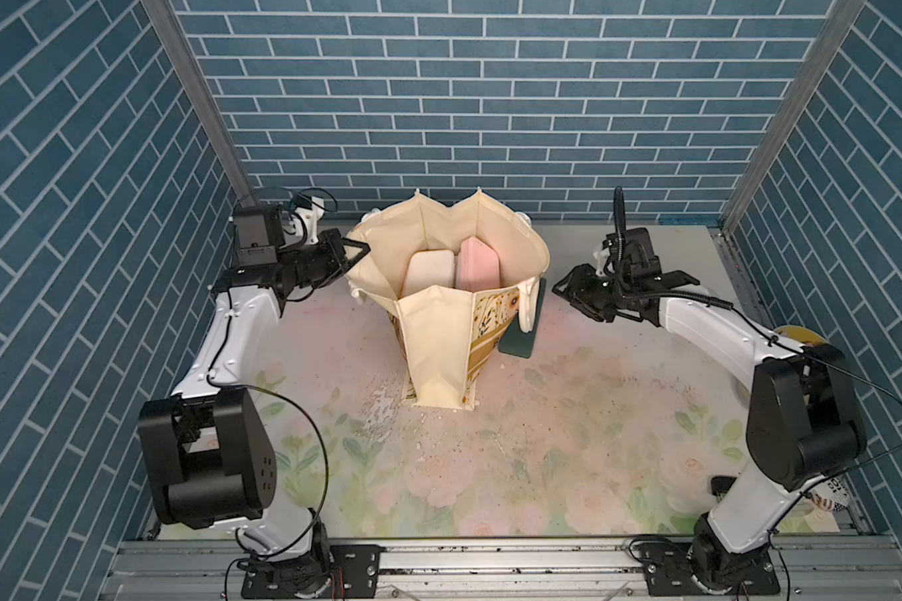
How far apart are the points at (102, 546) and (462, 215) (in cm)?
75.5
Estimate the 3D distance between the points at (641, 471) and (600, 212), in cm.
63.7
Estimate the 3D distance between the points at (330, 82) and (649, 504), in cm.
97.7
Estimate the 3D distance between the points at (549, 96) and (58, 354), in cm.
92.0
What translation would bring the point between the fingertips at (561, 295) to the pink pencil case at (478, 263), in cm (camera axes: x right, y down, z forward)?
-15.8, -6.1, -0.3
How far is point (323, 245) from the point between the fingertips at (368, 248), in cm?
10.5
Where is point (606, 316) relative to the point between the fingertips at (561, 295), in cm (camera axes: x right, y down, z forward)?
6.5, 3.2, -7.9
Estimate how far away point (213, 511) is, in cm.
45.4
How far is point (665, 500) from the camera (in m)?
0.827
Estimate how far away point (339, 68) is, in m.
0.954
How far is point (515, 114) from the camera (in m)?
1.035
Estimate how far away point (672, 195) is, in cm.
121.6
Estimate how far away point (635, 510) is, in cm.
81.6
